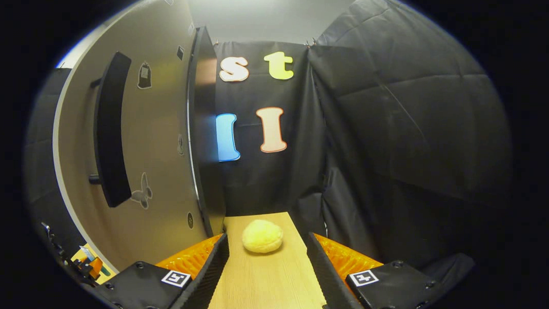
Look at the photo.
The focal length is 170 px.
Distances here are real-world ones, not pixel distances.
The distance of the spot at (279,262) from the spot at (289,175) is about 64 cm.
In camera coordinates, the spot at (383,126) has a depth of 49 cm.
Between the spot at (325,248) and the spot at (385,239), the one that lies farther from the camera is the spot at (385,239).
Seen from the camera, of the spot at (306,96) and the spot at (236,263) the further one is the spot at (306,96).
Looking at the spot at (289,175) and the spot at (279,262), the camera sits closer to the spot at (279,262).
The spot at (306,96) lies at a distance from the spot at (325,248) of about 104 cm.
